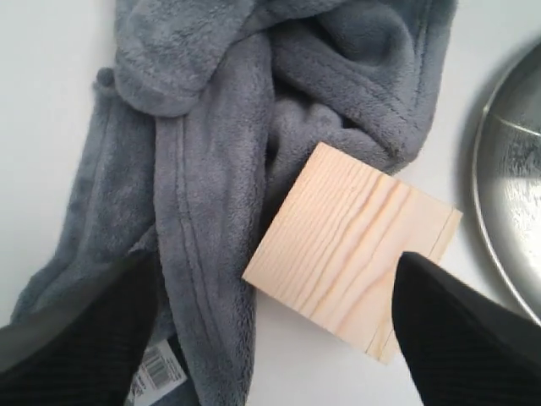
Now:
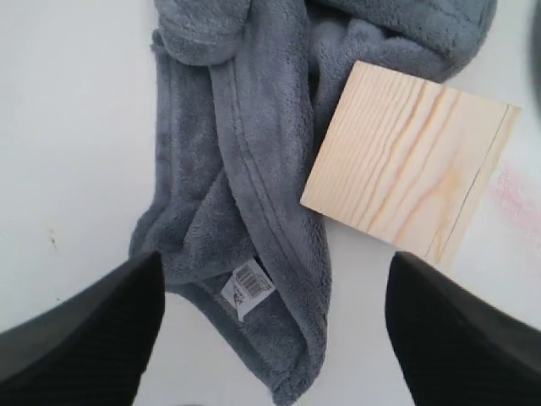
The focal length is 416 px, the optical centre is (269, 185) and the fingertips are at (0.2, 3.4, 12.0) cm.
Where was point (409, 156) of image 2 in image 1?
[360, 242]
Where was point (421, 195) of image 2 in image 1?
[368, 284]
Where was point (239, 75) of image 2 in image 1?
[190, 133]
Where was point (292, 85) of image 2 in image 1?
[250, 152]
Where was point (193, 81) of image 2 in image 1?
[134, 130]
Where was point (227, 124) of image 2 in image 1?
[168, 181]
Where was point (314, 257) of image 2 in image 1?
[239, 343]
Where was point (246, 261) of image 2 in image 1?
[157, 342]
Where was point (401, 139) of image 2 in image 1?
[355, 224]
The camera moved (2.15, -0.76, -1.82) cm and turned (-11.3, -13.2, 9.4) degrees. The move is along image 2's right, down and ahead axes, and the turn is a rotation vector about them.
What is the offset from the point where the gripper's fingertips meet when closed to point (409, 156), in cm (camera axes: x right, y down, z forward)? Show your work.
Same point in image 1: (360, 242)
Lens distortion: small
Corrected for the turn = (360, 242) rotated by (11.3, 13.2, -9.4) degrees = (469, 136)
Disparity in x = 469 − 409 = 60 px
Pixels from centre = 469 − 269 = 200 px
Depth = (focal length × move right − pixels from centre × move ahead) ÷ disparity = (416 × 2.15 − 200 × (-1.82)) ÷ 60 = (894.4 − (-364)) ÷ 60 = 1258.4 ÷ 60 = 21.0 cm
Right of the camera = (x − centre x) × depth ÷ focal length = (409 − 269) × 21.0 ÷ 416 = 7.1 cm
Down from the camera = (y − centre y) × depth ÷ focal length = (156 − 185) × 21.0 ÷ 416 = -1.5 cm
Offset = (right, down, depth) − fingertips = (7.1, -1.5, 21.0) − (0.2, 3.4, 12.0) = (6.9, -4.9, 9.0) cm
Between the fingers? no
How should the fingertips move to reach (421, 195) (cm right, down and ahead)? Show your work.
Same point in image 1: (368, 284)
Lens distortion: small
Corrected for the turn = (368, 284) rotated by (11.3, 13.2, -9.4) degrees = (483, 178)
Disparity in x = 483 − 421 = 62 px
Pixels from centre = 483 − 269 = 214 px
Depth = (focal length × move right − pixels from centre × move ahead) ÷ disparity = (416 × 2.15 − 214 × (-1.82)) ÷ 62 = (894.4 − (-389.48)) ÷ 62 = 1283.88 ÷ 62 = 20.7 cm
Right of the camera = (x − centre x) × depth ÷ focal length = (421 − 269) × 20.7 ÷ 416 = 7.6 cm
Down from the camera = (y − centre y) × depth ÷ focal length = (195 − 185) × 20.7 ÷ 416 = 0.5 cm
Offset = (right, down, depth) − fingertips = (7.6, 0.5, 20.7) − (0.2, 3.4, 12.0) = (7.4, -2.9, 8.7) cm
Between the fingers? no
